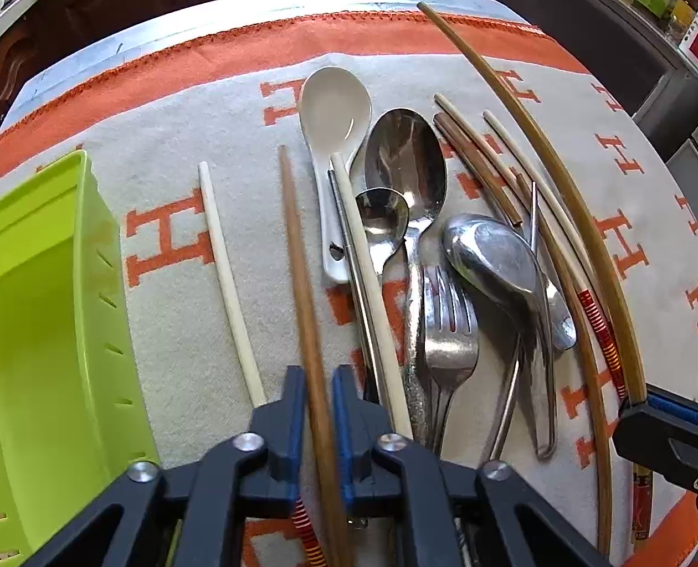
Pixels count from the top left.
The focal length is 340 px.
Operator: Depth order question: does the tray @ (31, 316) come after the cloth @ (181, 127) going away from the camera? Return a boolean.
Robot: False
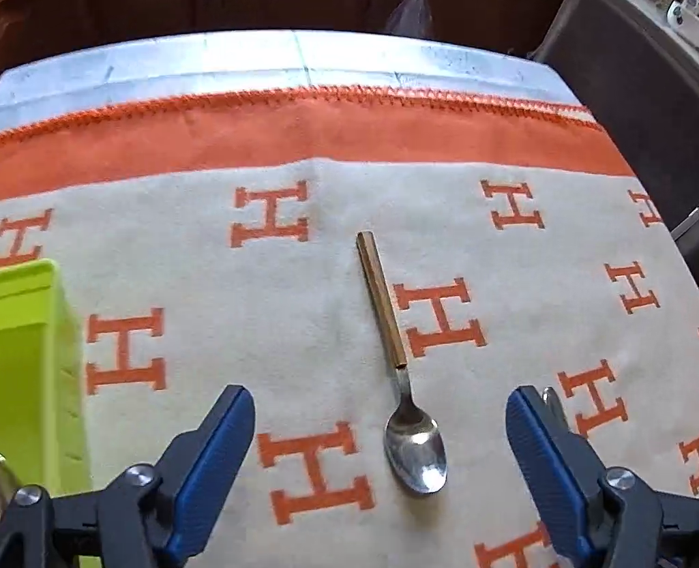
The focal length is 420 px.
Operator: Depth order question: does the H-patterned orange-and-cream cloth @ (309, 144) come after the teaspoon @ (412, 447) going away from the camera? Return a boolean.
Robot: True
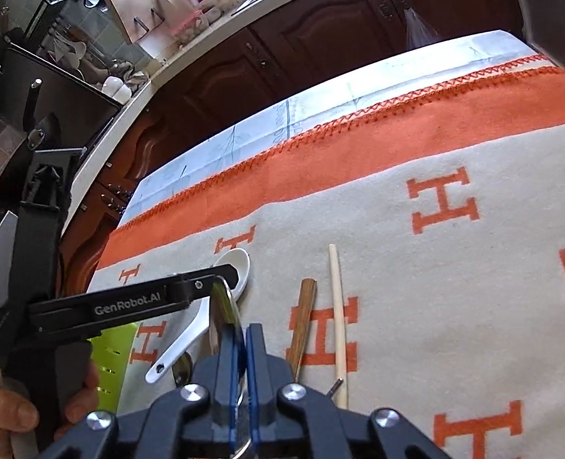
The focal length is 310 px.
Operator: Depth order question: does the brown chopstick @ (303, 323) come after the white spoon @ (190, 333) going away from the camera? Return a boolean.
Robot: False
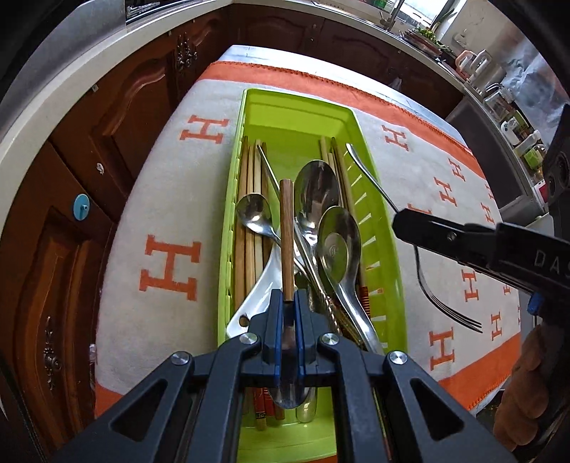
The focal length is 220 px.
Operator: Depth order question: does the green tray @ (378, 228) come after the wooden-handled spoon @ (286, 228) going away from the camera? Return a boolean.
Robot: True
